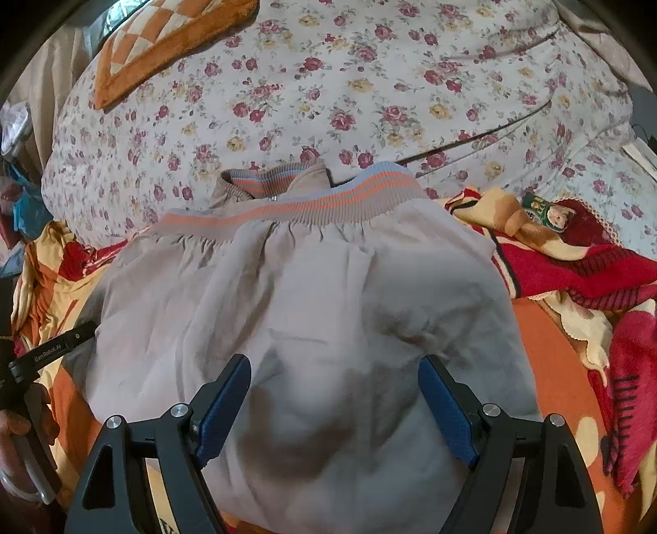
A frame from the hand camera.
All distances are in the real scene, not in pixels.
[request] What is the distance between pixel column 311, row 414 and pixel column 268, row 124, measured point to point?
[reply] about 319 millimetres
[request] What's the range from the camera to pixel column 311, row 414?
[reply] about 105 millimetres
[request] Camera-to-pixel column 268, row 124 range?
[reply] about 265 millimetres
